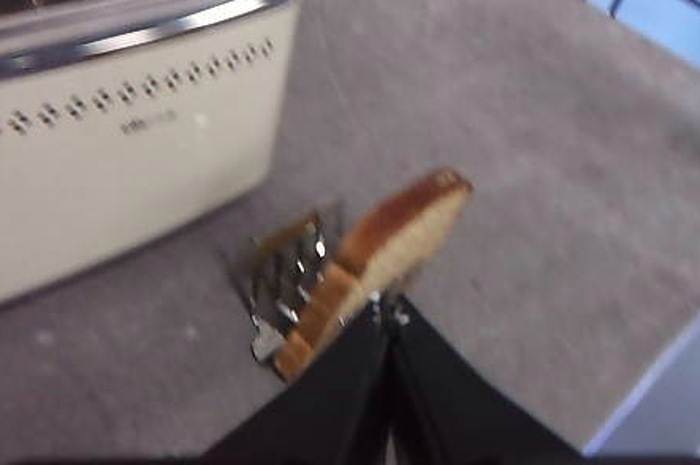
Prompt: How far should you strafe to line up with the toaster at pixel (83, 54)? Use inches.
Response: 5.6 in left

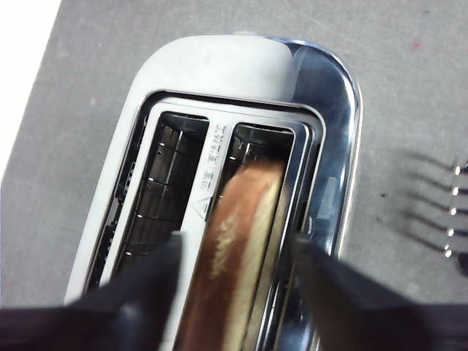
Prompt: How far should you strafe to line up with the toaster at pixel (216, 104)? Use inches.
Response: 0.6 in left

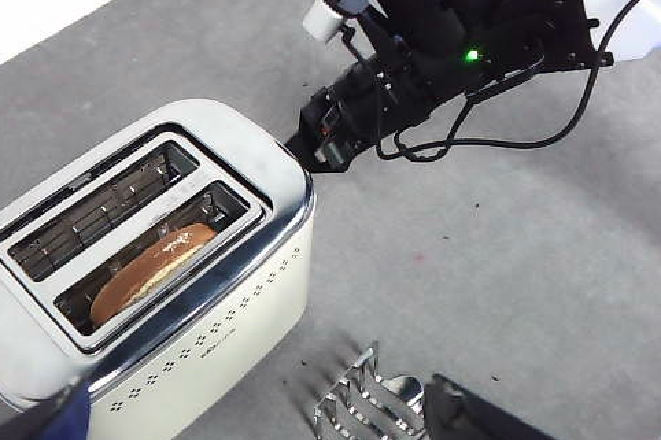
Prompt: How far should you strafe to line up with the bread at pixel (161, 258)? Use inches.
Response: 2.5 in left

